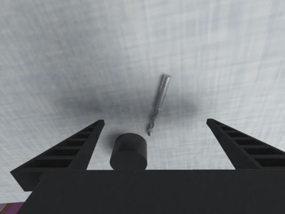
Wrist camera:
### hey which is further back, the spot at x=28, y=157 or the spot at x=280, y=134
spot at x=28, y=157

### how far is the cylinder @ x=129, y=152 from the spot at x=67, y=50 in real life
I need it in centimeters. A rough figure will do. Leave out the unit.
11

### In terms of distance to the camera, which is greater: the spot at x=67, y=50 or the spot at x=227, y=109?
spot at x=227, y=109

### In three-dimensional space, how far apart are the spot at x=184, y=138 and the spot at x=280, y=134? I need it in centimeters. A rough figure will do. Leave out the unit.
11

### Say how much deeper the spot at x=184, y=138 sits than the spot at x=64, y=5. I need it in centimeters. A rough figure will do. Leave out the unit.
6

